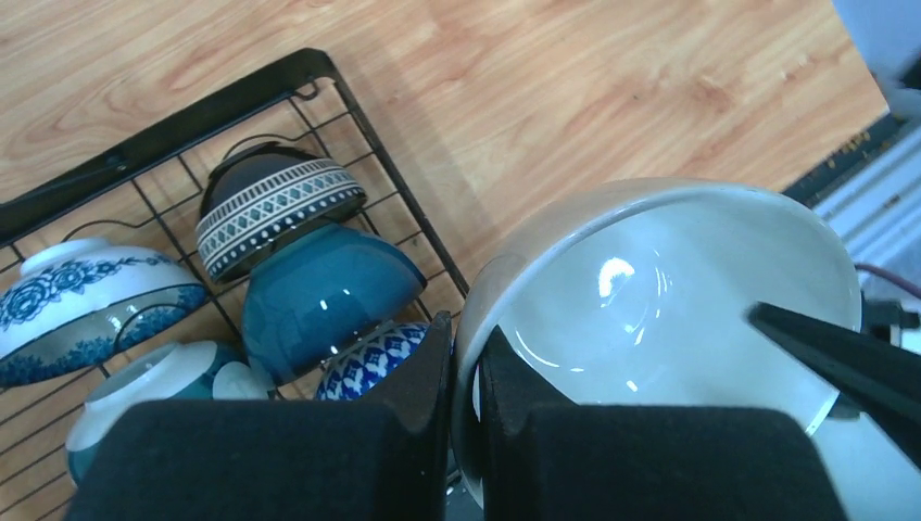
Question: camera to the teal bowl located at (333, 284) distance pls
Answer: 26.1 cm.

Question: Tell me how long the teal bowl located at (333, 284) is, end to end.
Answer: 10.6 cm.

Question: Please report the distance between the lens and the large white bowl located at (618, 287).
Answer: 16.6 cm.

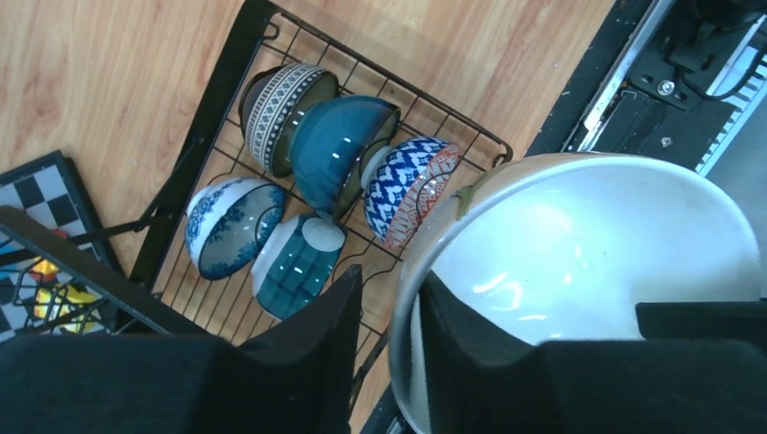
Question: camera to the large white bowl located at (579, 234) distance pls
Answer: 15.6 cm.

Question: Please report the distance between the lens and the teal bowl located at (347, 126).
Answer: 31.7 cm.

